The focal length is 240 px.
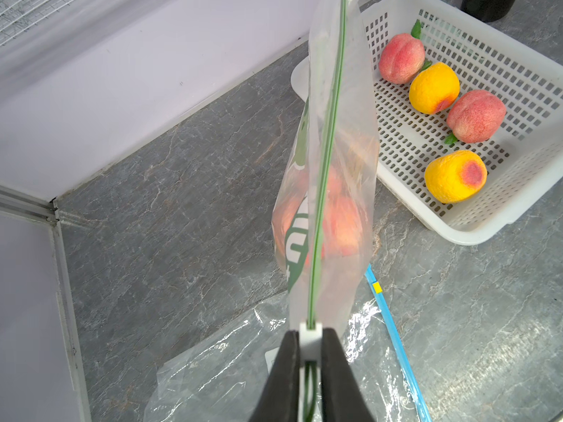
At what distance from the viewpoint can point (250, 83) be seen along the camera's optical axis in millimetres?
542

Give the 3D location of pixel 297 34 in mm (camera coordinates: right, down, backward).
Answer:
(41, -391, -561)

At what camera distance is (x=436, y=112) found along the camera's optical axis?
0.397 meters

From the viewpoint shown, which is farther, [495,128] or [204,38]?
[204,38]

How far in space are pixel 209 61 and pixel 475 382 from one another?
0.690 metres

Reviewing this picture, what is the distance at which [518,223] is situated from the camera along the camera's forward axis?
0.319 metres

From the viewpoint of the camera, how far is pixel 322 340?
8.7 centimetres

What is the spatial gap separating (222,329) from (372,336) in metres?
0.226

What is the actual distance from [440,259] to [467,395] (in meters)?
0.158

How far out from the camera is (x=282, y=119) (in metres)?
0.488

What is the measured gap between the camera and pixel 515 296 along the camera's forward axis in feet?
0.966

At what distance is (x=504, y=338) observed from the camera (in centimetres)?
28.5

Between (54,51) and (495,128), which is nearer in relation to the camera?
(495,128)

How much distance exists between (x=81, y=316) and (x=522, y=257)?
71.1 centimetres

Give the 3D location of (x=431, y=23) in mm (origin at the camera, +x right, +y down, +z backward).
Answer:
(241, -283, -360)

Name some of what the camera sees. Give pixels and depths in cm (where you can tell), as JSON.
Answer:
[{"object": "white slider", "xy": [309, 343], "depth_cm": 8.5}, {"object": "green zipper", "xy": [329, 145]}]

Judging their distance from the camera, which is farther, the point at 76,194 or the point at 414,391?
the point at 76,194

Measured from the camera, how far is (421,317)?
1.043ft
